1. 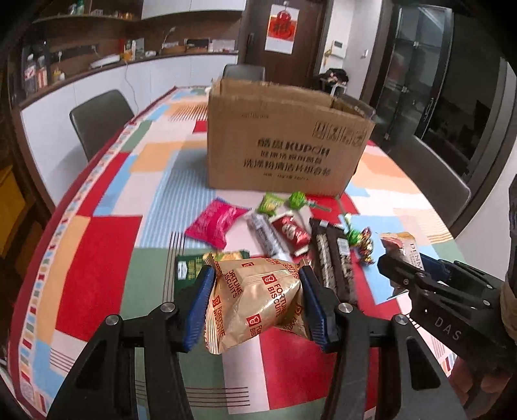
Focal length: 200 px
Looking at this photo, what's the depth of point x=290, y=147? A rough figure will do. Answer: approx. 254 mm
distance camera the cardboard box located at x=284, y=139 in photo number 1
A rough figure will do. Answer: approx. 245 mm
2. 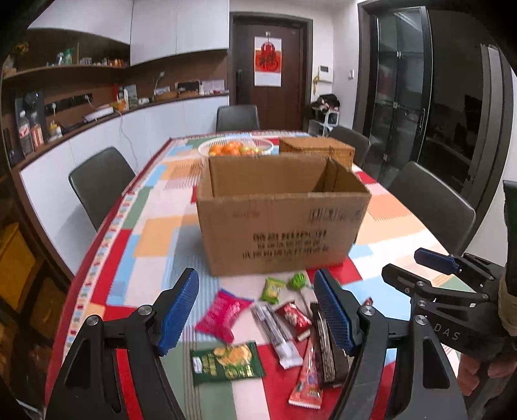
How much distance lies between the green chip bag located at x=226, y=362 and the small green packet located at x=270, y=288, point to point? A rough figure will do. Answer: approx. 127 mm
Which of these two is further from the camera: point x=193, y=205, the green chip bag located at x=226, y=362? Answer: point x=193, y=205
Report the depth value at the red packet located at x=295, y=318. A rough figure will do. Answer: approx. 238 mm
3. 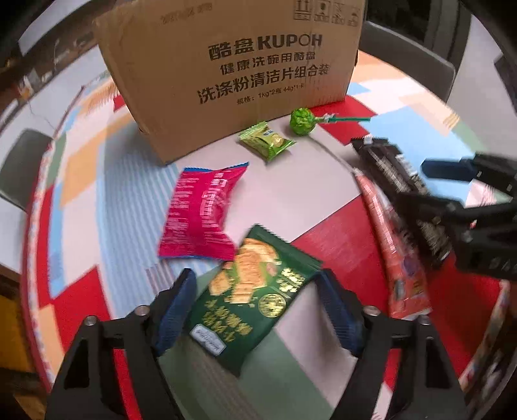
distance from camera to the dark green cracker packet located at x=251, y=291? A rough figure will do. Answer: approx. 109 mm
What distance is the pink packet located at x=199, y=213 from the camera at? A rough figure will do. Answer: approx. 115 mm
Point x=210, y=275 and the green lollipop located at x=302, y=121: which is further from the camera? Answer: the green lollipop located at x=302, y=121
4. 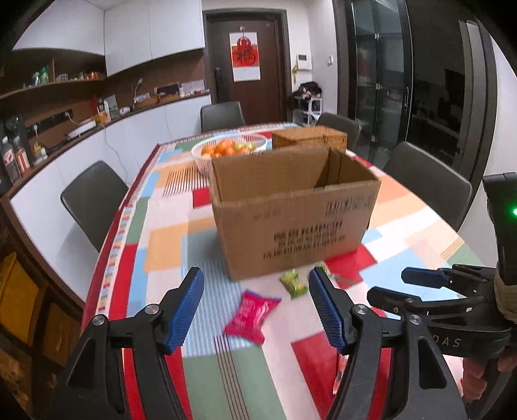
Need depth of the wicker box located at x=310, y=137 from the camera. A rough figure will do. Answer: approx. 582 mm
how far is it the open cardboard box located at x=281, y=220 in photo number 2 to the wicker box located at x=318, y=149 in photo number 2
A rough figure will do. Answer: approx. 445 mm
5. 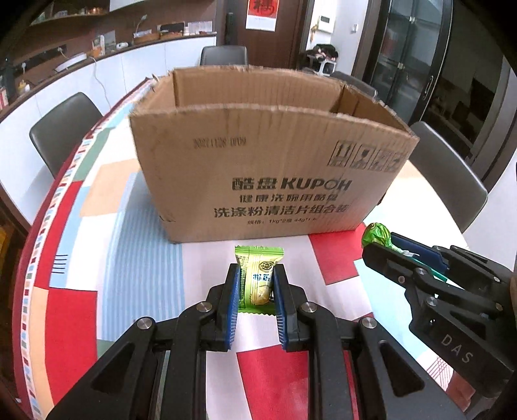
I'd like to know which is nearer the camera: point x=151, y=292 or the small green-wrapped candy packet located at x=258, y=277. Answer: the small green-wrapped candy packet located at x=258, y=277
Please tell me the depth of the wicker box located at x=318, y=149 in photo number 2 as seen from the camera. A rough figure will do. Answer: approx. 588 mm
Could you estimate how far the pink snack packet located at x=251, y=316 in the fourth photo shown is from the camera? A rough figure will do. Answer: approx. 233 mm
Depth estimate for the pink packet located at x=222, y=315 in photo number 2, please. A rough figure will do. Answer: approx. 232 mm
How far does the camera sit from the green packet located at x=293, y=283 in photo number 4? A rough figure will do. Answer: approx. 282 mm
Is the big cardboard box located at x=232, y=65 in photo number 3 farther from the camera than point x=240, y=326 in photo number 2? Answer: no
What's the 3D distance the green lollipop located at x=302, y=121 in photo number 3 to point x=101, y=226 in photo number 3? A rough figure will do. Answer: approx. 213 mm
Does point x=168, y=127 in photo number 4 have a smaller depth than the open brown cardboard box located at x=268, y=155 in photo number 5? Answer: no
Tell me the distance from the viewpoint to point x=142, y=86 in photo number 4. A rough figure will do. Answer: approx. 1532 mm
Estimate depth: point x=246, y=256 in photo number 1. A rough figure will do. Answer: approx. 228 mm
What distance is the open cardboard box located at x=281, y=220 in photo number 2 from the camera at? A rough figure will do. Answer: approx. 244 mm
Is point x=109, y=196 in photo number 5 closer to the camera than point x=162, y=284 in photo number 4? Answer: yes
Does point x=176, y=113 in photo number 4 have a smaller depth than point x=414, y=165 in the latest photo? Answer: no
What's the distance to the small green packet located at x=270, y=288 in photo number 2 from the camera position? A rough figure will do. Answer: approx. 282 mm
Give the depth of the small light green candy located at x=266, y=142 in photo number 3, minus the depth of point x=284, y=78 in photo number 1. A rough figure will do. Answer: -1878 mm
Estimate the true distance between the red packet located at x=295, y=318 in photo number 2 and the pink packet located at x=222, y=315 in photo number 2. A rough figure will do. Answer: approx. 95 mm
